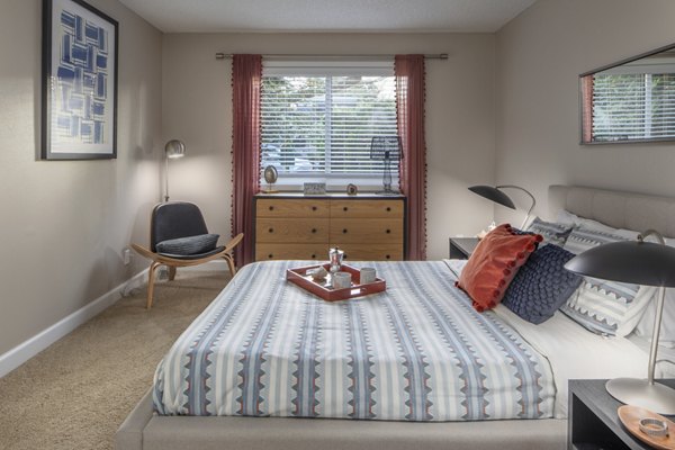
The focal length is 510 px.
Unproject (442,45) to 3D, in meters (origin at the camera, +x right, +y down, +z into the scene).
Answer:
(1.08, -1.84, 5.18)

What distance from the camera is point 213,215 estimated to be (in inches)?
212

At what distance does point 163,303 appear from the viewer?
4.25 meters

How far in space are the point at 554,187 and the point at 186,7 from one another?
11.0 feet

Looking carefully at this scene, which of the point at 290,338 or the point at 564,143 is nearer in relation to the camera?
the point at 290,338

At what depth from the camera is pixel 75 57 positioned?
3.49m

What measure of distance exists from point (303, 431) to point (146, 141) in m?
3.97

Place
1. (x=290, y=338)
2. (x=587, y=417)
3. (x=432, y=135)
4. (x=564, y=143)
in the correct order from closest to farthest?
1. (x=587, y=417)
2. (x=290, y=338)
3. (x=564, y=143)
4. (x=432, y=135)

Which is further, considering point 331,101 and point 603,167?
point 331,101

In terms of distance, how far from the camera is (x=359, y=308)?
2.33 meters

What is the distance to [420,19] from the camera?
470 cm

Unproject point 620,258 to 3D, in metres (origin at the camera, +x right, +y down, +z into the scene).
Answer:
(0.72, 0.08, 1.29)

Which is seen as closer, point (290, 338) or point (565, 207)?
point (290, 338)

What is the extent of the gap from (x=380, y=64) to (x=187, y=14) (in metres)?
1.92

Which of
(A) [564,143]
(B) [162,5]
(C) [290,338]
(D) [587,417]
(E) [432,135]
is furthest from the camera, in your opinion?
(E) [432,135]

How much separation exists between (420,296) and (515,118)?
9.11 ft

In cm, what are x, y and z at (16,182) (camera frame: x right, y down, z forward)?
(-186, -24, 293)

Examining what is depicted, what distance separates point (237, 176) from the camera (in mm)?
5191

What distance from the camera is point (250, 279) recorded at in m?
2.88

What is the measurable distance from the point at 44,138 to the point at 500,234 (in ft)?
9.12

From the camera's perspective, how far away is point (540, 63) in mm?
4070

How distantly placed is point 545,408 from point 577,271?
0.63 m

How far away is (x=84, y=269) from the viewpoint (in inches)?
149
